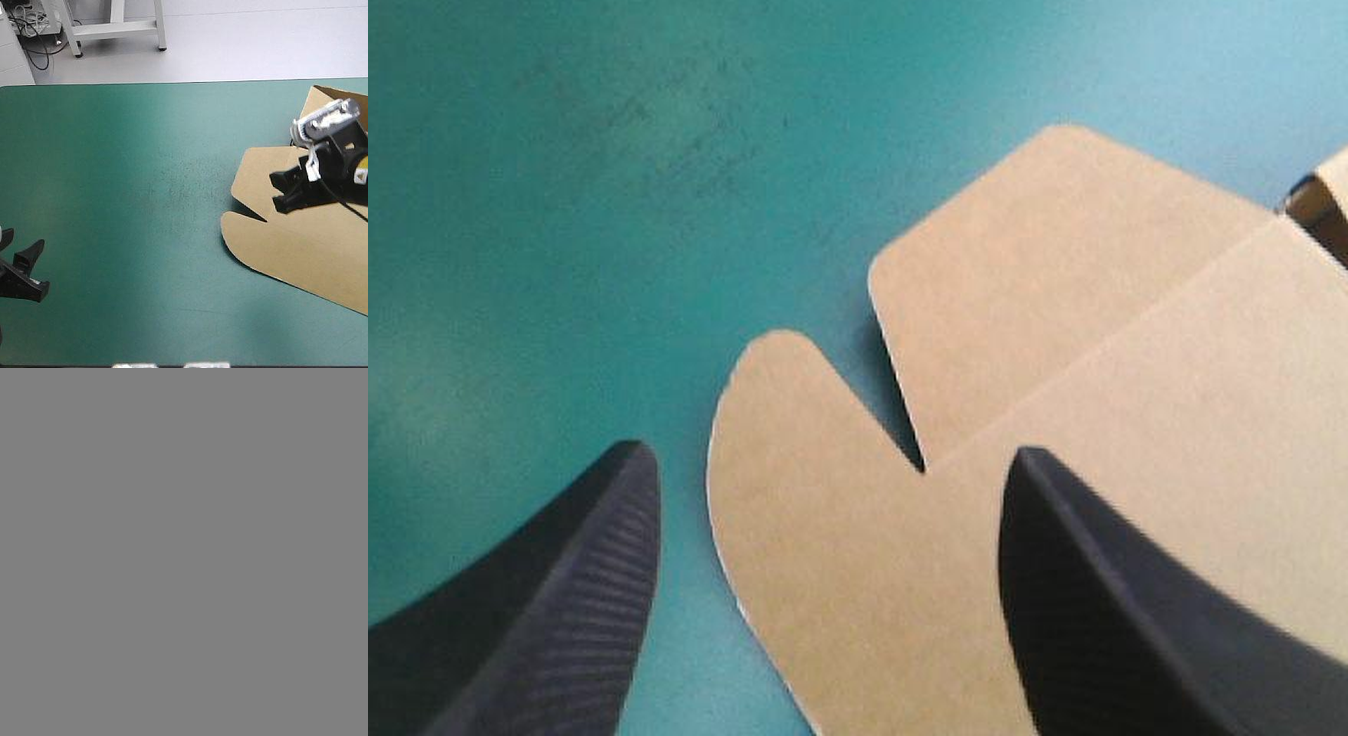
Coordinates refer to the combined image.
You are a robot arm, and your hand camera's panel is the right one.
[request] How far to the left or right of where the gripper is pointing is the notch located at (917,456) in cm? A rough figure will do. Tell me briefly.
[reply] 4cm to the right.
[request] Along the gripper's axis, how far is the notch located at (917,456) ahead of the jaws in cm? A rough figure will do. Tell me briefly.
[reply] 25cm forward.
